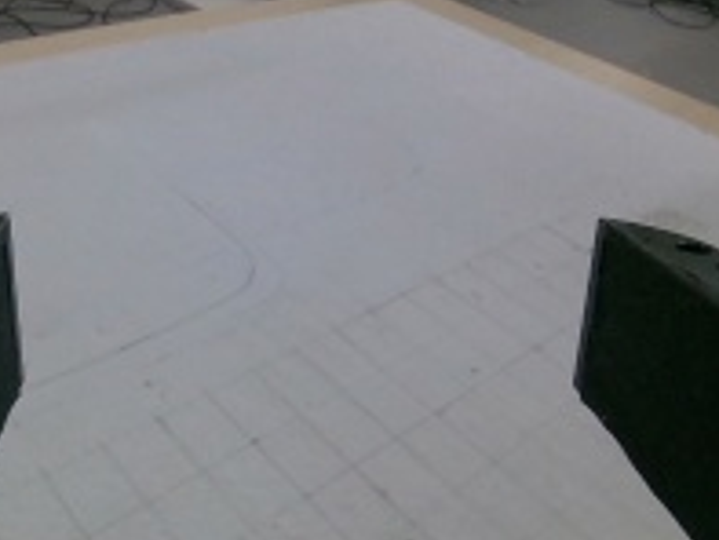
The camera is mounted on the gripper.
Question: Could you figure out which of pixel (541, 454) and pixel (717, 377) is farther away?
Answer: Pixel (541, 454).

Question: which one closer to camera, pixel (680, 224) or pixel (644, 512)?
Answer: Pixel (644, 512).

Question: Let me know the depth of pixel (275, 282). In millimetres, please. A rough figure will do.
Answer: 310 millimetres.

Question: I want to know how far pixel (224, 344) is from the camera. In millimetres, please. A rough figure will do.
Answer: 276 millimetres.

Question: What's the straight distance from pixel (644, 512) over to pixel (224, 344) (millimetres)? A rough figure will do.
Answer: 140 millimetres.

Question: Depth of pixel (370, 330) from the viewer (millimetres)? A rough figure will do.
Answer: 300 millimetres.

